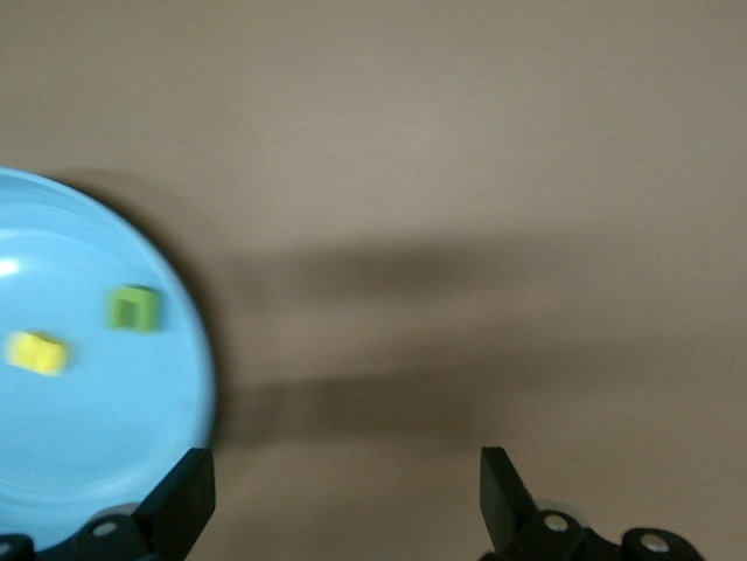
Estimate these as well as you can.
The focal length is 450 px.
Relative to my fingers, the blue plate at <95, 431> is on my left.
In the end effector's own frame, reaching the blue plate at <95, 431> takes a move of 14.1 cm left, 2.3 cm down and 7.5 cm forward.
